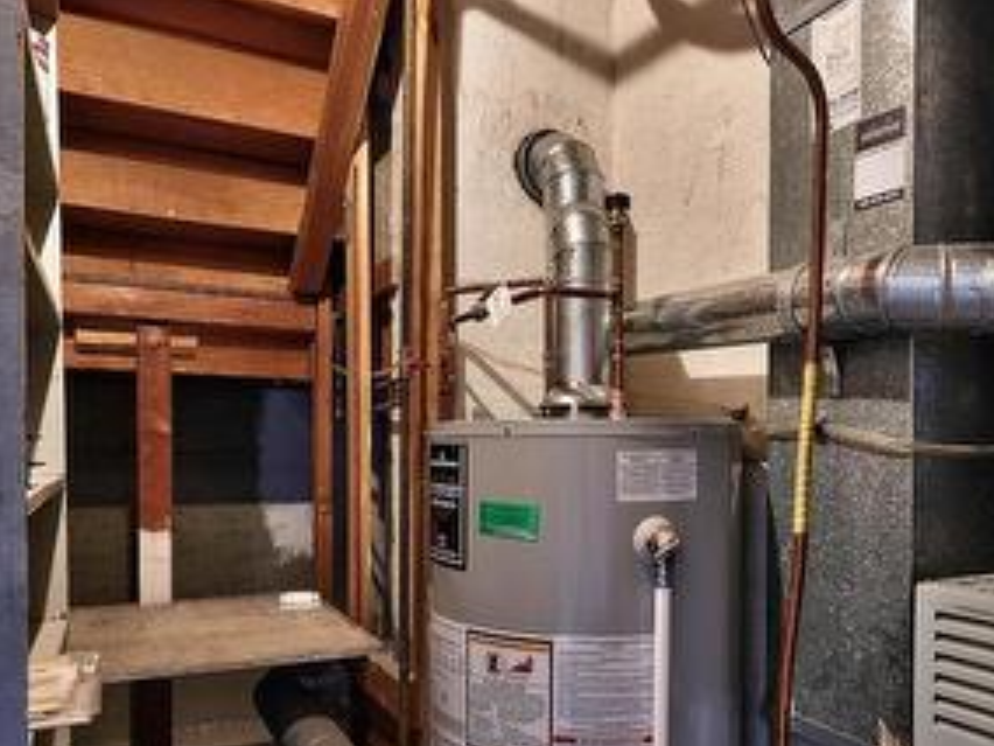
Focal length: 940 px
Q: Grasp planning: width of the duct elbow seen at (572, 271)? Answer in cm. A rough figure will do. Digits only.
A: 10
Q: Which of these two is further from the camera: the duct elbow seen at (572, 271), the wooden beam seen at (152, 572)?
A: wooden beam
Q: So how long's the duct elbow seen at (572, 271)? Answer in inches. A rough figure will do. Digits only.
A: 17
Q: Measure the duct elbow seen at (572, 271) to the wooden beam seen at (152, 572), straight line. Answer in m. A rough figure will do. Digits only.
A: 1.39
